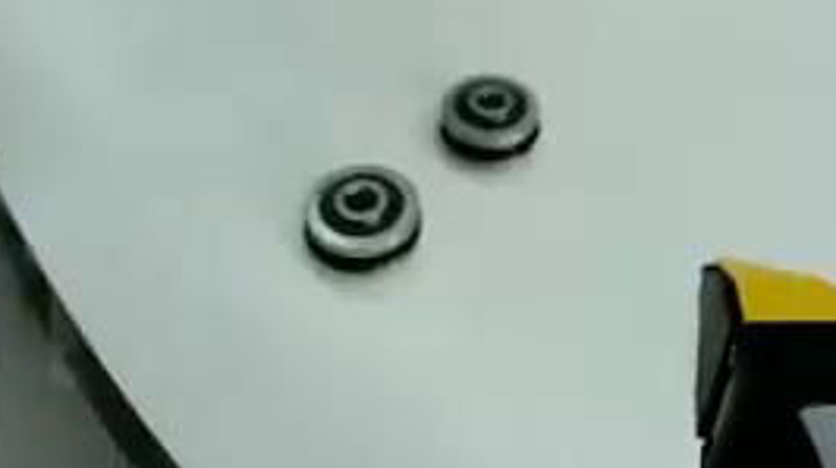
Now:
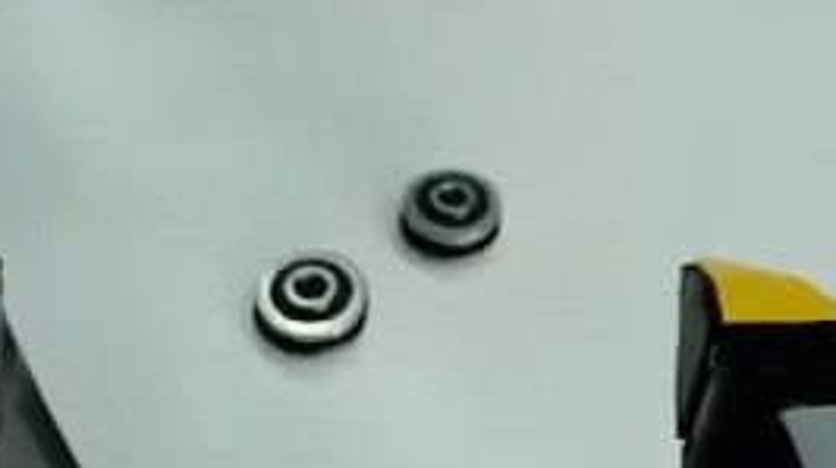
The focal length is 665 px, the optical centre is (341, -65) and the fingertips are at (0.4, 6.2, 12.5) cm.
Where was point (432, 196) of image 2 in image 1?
[470, 101]
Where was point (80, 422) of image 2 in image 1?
[130, 369]
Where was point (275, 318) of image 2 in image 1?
[326, 236]
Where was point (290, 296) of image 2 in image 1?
[341, 211]
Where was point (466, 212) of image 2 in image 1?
[505, 114]
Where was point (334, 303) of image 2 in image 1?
[386, 215]
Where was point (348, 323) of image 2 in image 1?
[401, 234]
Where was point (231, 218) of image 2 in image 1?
[258, 152]
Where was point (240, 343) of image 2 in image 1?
[292, 265]
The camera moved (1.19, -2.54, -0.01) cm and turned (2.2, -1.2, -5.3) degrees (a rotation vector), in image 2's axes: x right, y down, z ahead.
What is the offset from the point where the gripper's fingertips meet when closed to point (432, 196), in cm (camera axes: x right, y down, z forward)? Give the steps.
In image 1: (470, 101)
Lens distortion: too large to triangulate
Depth by eye: about 26.2 cm
Right of the camera: about 3.8 cm
Down from the camera: about 10.9 cm
Offset = (right, down, depth) - fingertips = (3.8, 10.9, 26.2) - (0.4, 6.2, 12.5) = (3.4, 4.7, 13.7) cm
Between the fingers? no
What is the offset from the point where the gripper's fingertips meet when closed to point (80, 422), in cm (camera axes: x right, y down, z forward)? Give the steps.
In image 1: (130, 369)
Lens distortion: too large to triangulate
Depth by eye: about 17.5 cm
Right of the camera: about -9.2 cm
Down from the camera: about 17.2 cm
Offset = (right, down, depth) - fingertips = (-9.2, 17.2, 17.5) - (0.4, 6.2, 12.5) = (-9.6, 11.0, 5.0) cm
Between the fingers? no
